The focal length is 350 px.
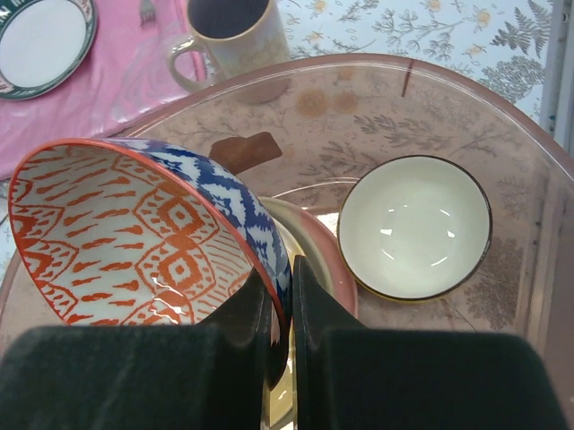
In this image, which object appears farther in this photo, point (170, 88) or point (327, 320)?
point (170, 88)

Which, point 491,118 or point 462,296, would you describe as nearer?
point 491,118

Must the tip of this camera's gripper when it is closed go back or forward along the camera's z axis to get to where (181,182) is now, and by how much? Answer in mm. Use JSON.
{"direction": "back", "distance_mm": 55}

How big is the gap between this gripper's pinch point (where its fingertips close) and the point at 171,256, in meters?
0.057

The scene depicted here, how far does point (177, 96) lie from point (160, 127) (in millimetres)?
189

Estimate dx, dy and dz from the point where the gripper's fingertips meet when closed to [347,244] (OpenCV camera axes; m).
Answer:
(0.051, 0.001, 0.139)

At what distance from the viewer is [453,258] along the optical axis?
0.247m

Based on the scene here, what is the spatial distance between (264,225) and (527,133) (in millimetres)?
194

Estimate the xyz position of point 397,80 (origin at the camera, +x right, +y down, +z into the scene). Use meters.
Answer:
(0.077, -0.097, 0.244)

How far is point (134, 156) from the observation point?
0.097m

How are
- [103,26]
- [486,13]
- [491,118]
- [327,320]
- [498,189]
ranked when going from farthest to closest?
1. [103,26]
2. [486,13]
3. [498,189]
4. [491,118]
5. [327,320]

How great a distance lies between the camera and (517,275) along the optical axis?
338 millimetres

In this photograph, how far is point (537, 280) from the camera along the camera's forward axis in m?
0.336

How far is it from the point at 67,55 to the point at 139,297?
0.482 m

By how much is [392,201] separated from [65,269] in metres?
0.223

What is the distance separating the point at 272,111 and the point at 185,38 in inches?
5.64

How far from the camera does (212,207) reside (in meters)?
0.093

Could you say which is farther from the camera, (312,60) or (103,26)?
(103,26)

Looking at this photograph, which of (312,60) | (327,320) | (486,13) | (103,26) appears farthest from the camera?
(103,26)

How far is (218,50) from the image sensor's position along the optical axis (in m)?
0.334

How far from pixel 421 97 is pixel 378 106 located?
34 millimetres

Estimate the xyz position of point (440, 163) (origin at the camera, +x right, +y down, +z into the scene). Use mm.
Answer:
(116, -42, 266)

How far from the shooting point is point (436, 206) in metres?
0.262

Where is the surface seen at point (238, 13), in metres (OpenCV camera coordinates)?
(-0.054, -0.226, 0.385)

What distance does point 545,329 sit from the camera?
0.323 m

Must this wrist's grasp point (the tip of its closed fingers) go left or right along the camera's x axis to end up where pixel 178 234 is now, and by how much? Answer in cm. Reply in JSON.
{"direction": "left", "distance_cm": 5.0}

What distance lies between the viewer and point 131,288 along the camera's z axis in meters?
0.165
